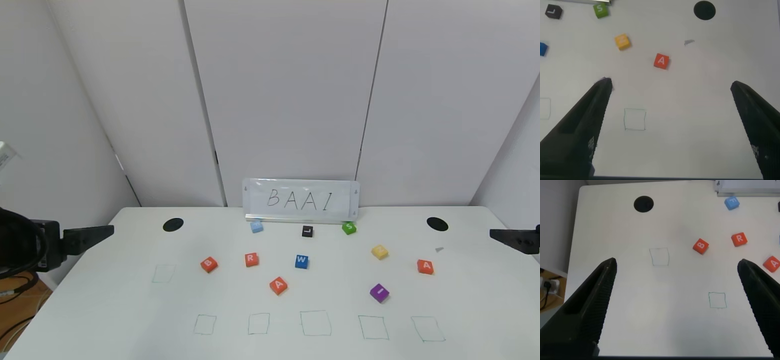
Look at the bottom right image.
- I'd like to know the width of the block located at (772, 263).
- roughly 3.3 cm
- Give me the depth of the block located at (772, 263).
- 39.8 cm, roughly.
